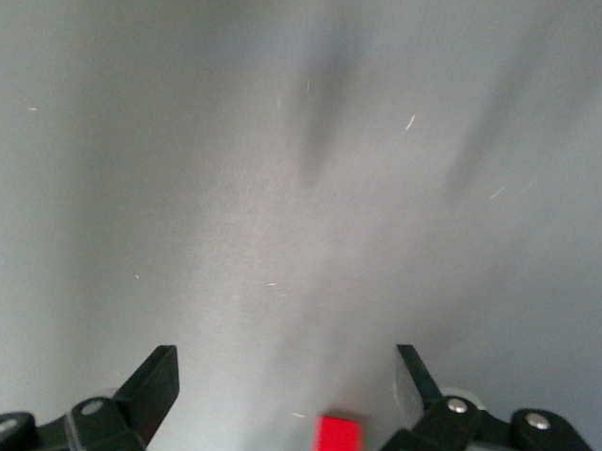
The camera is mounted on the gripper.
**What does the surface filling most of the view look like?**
Plain, smooth and grey

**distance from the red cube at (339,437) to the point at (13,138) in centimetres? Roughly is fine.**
Approximately 32 centimetres.

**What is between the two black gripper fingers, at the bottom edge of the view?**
A red block

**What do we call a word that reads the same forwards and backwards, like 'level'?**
A word that reads the same in both directions is called a palindrome.

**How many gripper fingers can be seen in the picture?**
Two

